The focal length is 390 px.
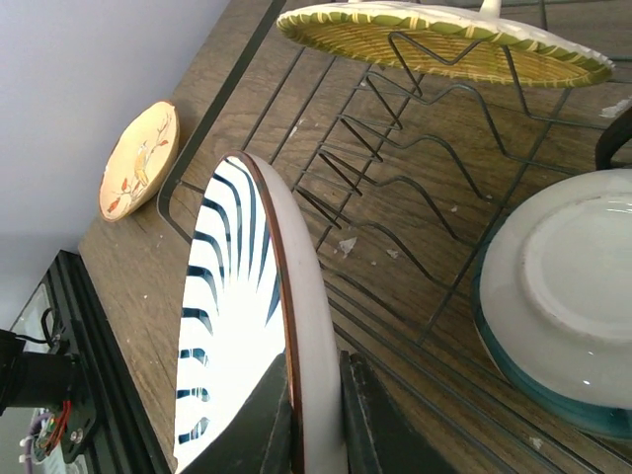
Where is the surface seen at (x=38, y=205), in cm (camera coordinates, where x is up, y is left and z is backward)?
(5.4, 47.7, -65.9)

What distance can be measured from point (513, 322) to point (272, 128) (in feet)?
1.145

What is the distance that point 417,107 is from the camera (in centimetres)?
32.1

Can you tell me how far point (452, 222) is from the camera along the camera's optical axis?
10.45 inches

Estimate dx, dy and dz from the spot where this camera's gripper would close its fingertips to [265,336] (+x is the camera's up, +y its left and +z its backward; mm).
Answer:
(-5, 21, -59)

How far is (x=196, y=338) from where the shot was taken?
0.715 feet

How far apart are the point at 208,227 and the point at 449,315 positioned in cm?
15.8

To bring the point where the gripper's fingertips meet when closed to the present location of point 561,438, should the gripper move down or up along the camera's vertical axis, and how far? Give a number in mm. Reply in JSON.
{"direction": "down", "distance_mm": 66}

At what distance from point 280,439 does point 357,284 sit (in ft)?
0.770

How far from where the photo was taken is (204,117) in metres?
0.292

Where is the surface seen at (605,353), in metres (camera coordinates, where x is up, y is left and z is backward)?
(-0.039, -0.097, -0.127)

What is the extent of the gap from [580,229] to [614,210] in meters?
0.012

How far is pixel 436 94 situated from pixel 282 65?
0.230m

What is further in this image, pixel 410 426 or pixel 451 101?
pixel 451 101

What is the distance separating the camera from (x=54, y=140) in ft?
2.083

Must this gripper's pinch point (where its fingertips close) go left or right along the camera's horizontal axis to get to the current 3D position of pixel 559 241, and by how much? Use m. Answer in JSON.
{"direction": "right", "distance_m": 0.092}

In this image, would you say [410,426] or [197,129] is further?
[197,129]

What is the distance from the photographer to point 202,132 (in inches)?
11.62

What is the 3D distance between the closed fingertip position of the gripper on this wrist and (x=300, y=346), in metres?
0.025

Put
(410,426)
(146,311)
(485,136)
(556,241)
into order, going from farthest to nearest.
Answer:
(146,311) > (485,136) > (556,241) > (410,426)

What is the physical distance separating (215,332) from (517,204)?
0.198 m

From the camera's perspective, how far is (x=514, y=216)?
17.1 cm

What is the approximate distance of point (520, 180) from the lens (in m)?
0.247

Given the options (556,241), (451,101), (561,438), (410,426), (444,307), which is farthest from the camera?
(451,101)

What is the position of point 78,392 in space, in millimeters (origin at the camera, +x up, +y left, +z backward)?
(-190, 288, -465)

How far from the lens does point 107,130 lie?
0.674 meters

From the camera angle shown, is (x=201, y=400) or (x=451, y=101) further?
(x=451, y=101)
